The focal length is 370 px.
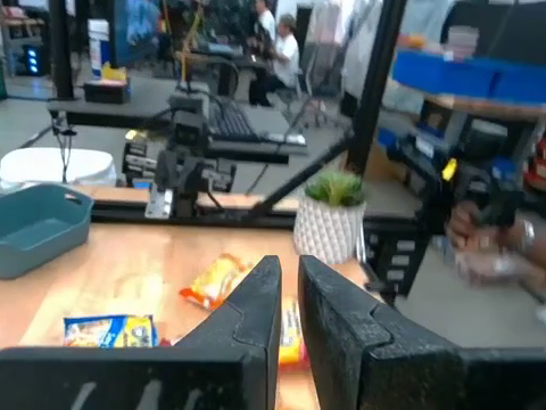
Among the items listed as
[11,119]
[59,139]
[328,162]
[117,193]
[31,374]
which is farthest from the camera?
[11,119]

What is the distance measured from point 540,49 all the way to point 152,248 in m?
2.999

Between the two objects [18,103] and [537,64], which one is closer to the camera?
[537,64]

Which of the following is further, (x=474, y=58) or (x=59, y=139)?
(x=474, y=58)

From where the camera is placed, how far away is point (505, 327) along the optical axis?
200.4cm

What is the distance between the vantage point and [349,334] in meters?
0.063

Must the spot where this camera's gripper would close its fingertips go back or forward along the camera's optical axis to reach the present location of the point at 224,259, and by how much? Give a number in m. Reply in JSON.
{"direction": "forward", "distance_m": 0.536}

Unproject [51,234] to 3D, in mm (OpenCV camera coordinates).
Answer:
(-423, 55, 680)

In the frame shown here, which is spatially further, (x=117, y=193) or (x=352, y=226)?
(x=117, y=193)

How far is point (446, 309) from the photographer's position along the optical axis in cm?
206.7

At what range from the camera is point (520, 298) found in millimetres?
2250

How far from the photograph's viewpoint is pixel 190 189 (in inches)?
23.37

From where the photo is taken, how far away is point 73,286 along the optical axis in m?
0.569

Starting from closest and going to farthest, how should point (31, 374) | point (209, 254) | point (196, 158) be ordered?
point (31, 374) → point (196, 158) → point (209, 254)

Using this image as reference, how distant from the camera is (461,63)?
2.300 m

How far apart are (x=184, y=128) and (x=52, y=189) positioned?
327 millimetres

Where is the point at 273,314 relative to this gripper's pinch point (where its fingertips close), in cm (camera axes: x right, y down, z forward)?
(-0.5, 0.0, -4.1)

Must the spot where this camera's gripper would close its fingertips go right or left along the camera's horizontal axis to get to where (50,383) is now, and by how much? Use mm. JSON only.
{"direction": "left", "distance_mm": 26}

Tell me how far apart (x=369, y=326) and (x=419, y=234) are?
0.915 meters

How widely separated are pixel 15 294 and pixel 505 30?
307.4 cm

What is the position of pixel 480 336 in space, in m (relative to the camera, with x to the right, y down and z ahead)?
(1.057, 0.671, 1.909)

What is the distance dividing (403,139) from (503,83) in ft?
5.934

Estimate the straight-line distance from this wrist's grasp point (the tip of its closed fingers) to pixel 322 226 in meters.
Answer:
0.608

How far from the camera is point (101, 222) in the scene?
750mm

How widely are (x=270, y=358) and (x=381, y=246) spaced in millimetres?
876

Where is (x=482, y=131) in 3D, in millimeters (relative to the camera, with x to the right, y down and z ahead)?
(415, -146, 747)

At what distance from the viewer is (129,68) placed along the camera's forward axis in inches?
42.55
